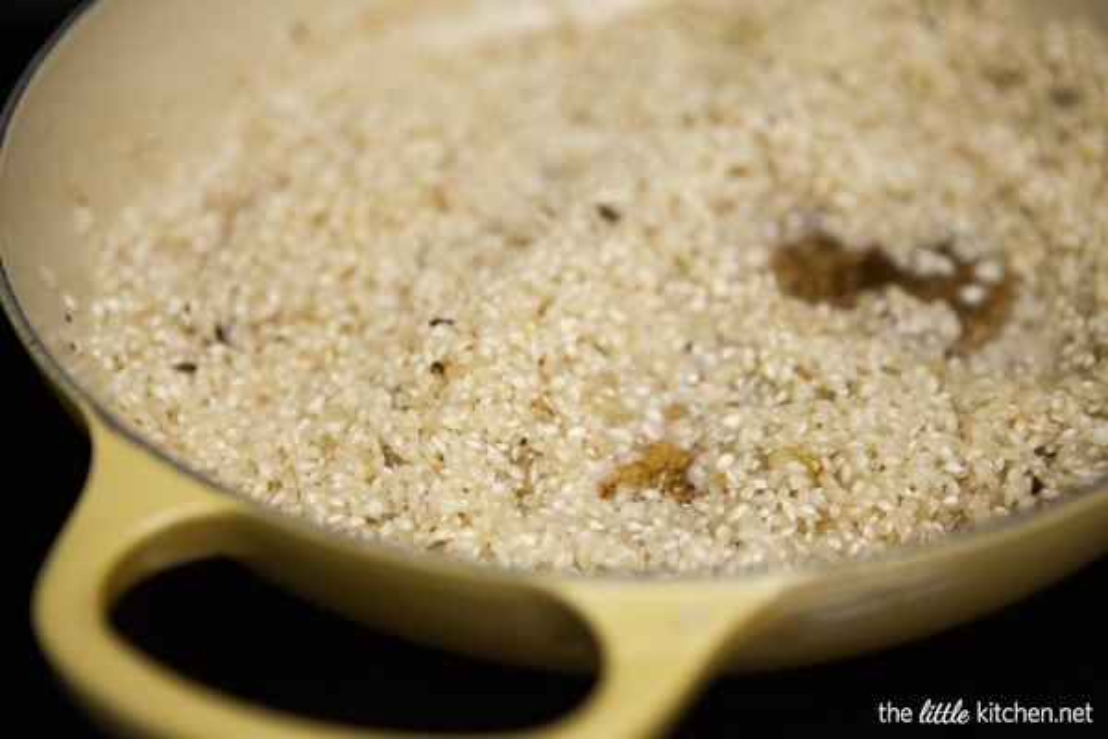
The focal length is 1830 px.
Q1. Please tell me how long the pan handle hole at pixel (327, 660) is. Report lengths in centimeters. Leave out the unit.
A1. 9.0

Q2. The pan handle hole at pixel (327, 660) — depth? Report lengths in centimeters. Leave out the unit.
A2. 35.5

